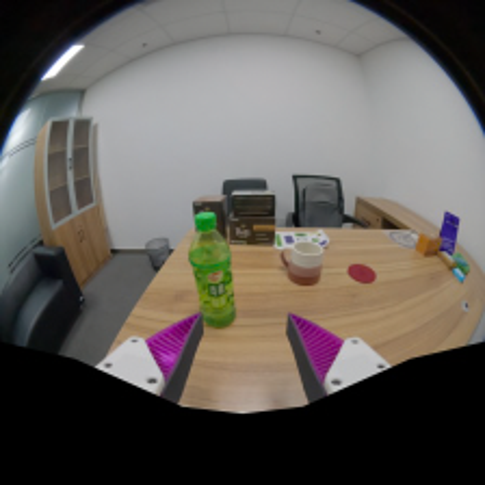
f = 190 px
Always grabbing the leftmost remaining item in view, which of the green plastic bottle near 211,273 or the mug gets picked second? Answer: the mug
If this image were displayed normally, would the part of the red round coaster near 364,276 show up on the left or right half? Answer: right
If the left half of the photo were blacked out, could you still see the part of the red round coaster near 364,276? Answer: yes
Looking from the camera, should the label 'the mug is on the right of the green plastic bottle near 211,273' be rejected? Answer: no
